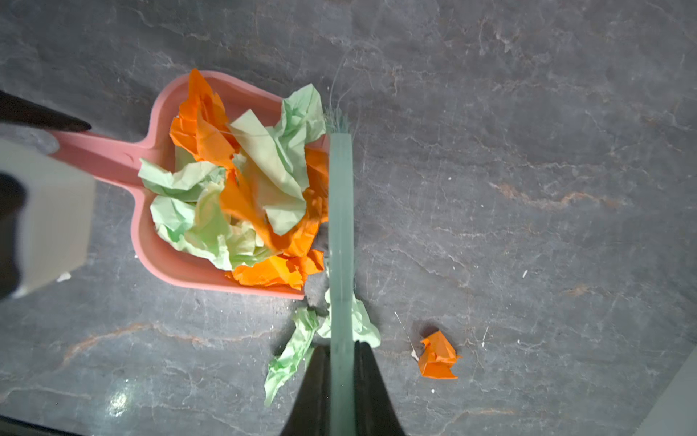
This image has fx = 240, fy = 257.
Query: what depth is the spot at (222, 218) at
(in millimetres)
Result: 151 mm.
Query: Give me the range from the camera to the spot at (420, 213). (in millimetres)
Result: 238 mm.
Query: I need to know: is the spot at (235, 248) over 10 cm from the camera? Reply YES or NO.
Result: YES.
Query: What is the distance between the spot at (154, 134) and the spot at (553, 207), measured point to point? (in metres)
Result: 0.364 m.
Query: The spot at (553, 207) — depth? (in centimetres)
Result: 26.3 cm.
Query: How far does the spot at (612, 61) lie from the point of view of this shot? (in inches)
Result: 9.5 in.
